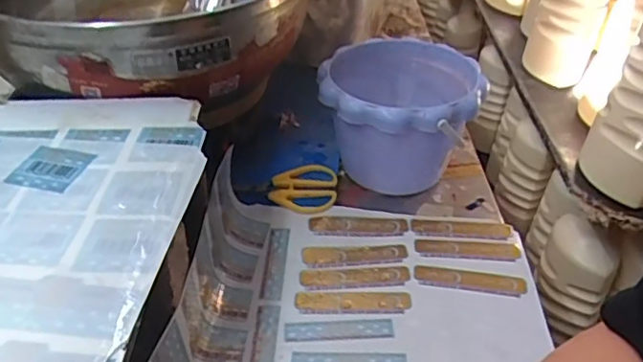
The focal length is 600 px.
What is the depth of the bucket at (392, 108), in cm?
60.3
